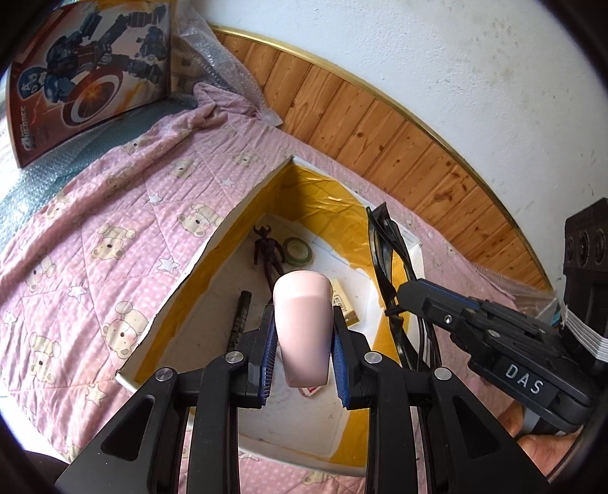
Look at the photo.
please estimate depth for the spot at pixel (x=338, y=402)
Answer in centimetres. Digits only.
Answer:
24.9
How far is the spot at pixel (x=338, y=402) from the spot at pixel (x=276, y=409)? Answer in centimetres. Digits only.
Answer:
8.3
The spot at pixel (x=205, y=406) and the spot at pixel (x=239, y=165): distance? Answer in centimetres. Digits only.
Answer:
43.2
